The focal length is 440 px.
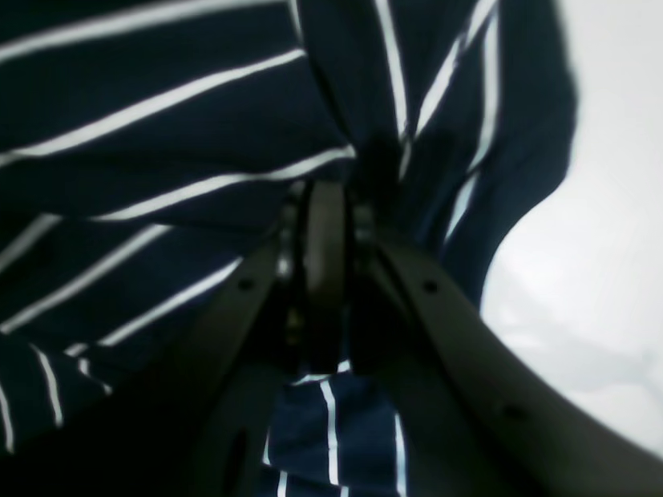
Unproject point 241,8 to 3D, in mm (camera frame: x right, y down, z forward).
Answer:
(-27, -74, 135)

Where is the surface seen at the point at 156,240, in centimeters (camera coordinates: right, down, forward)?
(-6.7, -0.3, 16.9)

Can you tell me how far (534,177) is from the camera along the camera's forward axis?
142 millimetres

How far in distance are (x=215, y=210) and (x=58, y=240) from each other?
7.0 centimetres

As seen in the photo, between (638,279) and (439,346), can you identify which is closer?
(439,346)

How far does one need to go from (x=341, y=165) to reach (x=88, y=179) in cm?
9.6

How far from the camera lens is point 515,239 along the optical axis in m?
0.151

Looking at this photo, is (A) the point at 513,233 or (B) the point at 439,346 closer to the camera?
(B) the point at 439,346

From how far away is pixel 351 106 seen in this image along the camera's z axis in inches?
5.37

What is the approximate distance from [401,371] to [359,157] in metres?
0.076

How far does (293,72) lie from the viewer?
0.135 meters

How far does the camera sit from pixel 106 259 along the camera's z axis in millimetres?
175

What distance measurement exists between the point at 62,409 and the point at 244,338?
0.189 m

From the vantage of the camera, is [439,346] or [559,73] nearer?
[439,346]

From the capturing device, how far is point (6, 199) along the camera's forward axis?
171mm

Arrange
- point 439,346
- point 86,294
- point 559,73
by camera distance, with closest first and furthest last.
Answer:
point 439,346 < point 559,73 < point 86,294

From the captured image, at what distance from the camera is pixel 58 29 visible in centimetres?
14.6

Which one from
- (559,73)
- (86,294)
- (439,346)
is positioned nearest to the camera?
(439,346)

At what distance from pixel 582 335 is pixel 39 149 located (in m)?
0.211

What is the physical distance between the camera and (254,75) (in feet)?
0.452

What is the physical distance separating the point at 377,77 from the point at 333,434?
0.468 feet

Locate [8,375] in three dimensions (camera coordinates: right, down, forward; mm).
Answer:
(-151, 60, 205)

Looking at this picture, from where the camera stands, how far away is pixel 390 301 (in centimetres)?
8.4
